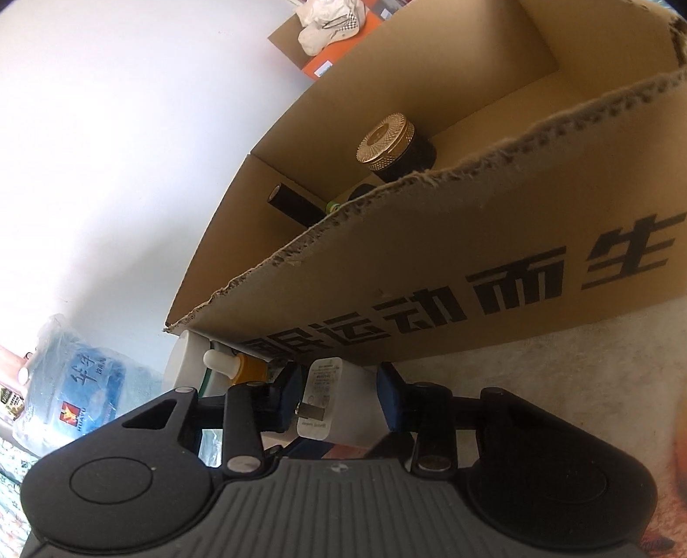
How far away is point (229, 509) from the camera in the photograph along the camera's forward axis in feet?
0.14

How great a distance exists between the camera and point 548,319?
10.9cm

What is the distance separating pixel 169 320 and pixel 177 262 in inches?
24.71

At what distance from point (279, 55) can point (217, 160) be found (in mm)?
694

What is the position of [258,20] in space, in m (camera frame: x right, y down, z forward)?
(-0.397, -1.237, 1.156)

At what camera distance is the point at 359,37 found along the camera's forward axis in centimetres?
91.1

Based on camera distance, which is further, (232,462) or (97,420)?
(97,420)

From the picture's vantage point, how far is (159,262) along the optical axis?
73.7cm

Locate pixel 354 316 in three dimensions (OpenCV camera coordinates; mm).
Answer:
(4, 15, 129)

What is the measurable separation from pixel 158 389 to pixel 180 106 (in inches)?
33.49

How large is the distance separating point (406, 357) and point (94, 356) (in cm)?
54.2

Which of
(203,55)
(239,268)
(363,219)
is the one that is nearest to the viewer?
(363,219)

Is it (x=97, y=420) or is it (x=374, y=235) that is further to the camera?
(x=97, y=420)

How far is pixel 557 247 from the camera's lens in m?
0.07

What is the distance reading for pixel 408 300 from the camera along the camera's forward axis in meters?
0.11

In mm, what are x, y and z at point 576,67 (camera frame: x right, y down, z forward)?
(135, -125, 123)

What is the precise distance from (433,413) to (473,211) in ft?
0.17

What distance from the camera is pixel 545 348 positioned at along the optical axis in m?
0.12

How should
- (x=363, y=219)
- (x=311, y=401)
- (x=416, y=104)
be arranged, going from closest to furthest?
(x=363, y=219) < (x=311, y=401) < (x=416, y=104)

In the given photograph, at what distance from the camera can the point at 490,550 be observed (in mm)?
33

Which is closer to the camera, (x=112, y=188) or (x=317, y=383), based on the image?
(x=317, y=383)

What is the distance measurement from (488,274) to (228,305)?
10.7 cm

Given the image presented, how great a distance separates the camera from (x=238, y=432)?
6.6 centimetres
